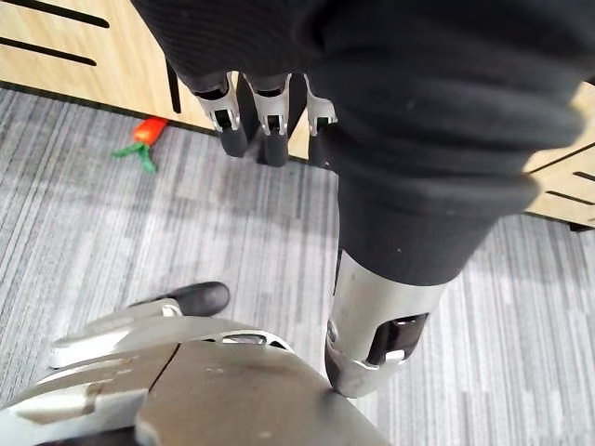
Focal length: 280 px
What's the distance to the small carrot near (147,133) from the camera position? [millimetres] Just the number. 627
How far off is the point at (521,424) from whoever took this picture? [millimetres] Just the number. 750
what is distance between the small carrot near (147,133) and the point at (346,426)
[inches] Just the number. 27.6
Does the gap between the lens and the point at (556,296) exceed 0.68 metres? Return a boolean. True
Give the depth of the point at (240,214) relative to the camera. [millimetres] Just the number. 671
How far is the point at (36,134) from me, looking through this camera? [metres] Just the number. 0.588
